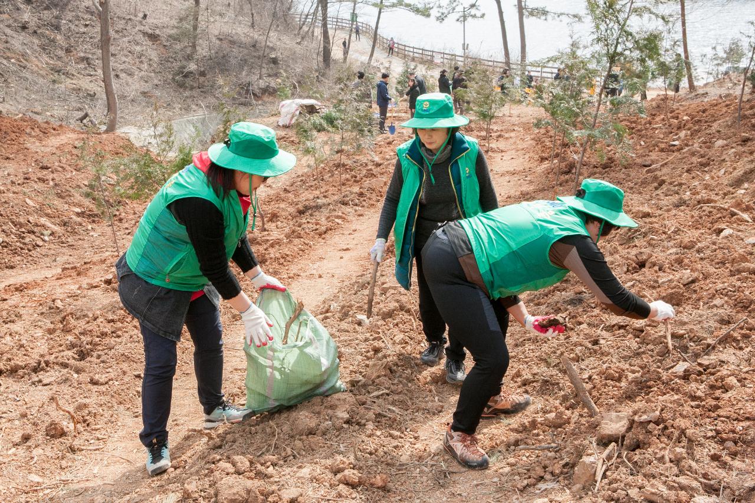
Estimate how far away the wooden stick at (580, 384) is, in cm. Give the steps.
Edge pixels: (562, 356), (595, 416)
Actual size: about 33.9 cm
Size in pixels = sqrt((595 - 562)^2 + (416 - 356)^2) = 68 px
Focal length: about 640 px
Distance from the camera = focal length * actual size / size in pixels = 640 * 33.9 / 68 = 319.1 cm
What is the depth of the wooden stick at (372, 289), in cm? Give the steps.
Edge pixels: (376, 261), (367, 318)
Actual size: about 38.6 cm
Size in pixels = sqrt((376 - 367)^2 + (318 - 261)^2) = 58 px
Distance from the camera = focal length * actual size / size in pixels = 640 * 38.6 / 58 = 425.9 cm
